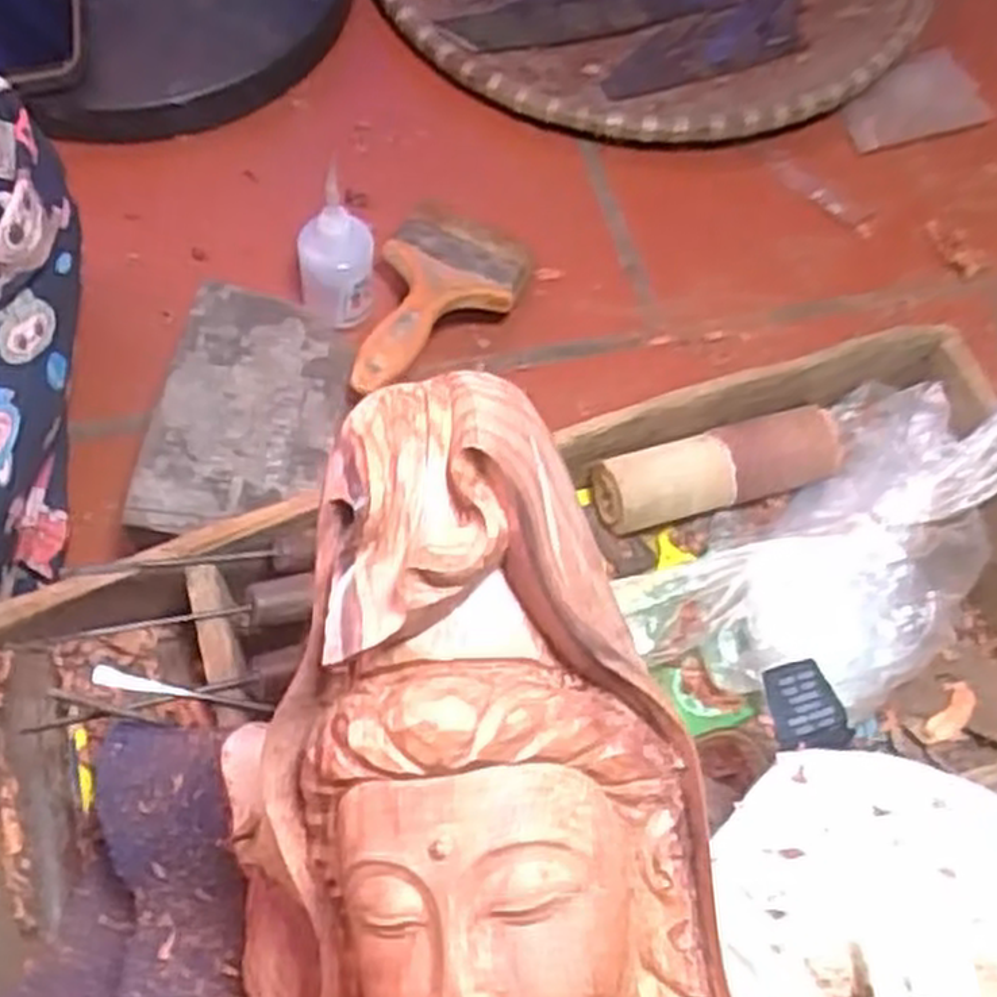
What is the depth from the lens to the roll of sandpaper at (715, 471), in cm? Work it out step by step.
Opposite edges: (592, 503), (842, 434)
Actual span across the line of sight ≈ 9.9 cm
Span in the image = √((842 - 592)² + (503 - 434)²) = 259 px
Focal length ≈ 1060 px
Depth = focal length × actual span / span in the image = 1060 × 9.9 / 259 = 40.5 cm
